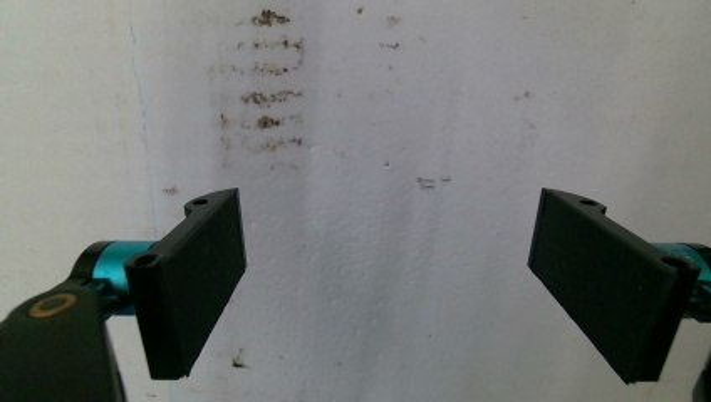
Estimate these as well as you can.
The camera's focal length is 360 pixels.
Q: What's the distance from my viewpoint to the surface at column 131, row 97 (centimetres)? Round it.
A: 17 cm.
Q: Give me the depth of the smudged sheet located at column 376, row 126. Use centimetres. Round it.
A: 17 cm.
Q: From where this photo was taken, how far away is the surface at column 143, row 146 (centimetres)? Round it.
A: 17 cm.
Q: What's the depth to the surface at column 96, row 213 (centimetres)? Round it.
A: 18 cm.
Q: Along the viewing direction, how far away is the surface at column 126, row 163 (centimetres)? Round it.
A: 18 cm.
